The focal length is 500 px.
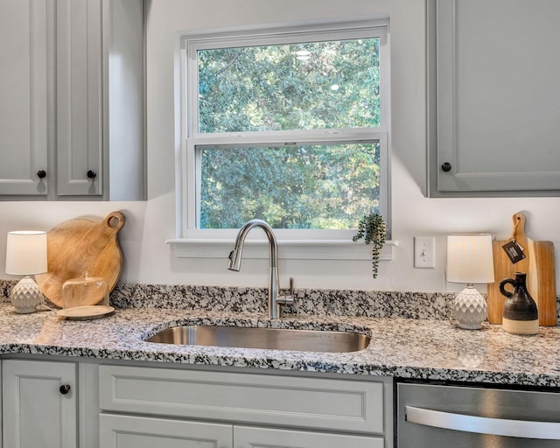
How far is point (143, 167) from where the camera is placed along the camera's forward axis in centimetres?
225

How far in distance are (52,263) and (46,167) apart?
498mm

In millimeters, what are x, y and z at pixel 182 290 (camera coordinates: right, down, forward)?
(-436, 299, 2213)

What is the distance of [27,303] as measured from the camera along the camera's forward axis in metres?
2.14

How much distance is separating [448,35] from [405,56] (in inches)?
12.4

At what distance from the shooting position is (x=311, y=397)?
146cm

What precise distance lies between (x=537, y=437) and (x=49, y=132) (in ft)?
6.62

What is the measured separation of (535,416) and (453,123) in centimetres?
94

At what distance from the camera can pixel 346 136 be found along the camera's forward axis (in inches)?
84.7

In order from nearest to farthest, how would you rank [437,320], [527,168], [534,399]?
[534,399], [527,168], [437,320]

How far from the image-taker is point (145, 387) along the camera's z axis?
1.58 m

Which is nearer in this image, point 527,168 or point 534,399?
point 534,399

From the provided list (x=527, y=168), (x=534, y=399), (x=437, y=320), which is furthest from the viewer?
(x=437, y=320)

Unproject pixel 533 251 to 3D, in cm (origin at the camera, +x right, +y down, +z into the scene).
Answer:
(97, 11, 190)

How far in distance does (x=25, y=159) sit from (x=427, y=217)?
1.68 metres

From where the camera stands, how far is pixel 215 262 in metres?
2.21

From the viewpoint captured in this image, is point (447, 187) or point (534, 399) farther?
point (447, 187)

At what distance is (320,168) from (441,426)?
46.7 inches

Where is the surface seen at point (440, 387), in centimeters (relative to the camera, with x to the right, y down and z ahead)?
(45, 46, 138)

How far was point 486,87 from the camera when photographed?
1684mm

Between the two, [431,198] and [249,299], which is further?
[249,299]

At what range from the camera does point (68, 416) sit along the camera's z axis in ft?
5.37

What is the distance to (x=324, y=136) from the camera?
2.17 meters
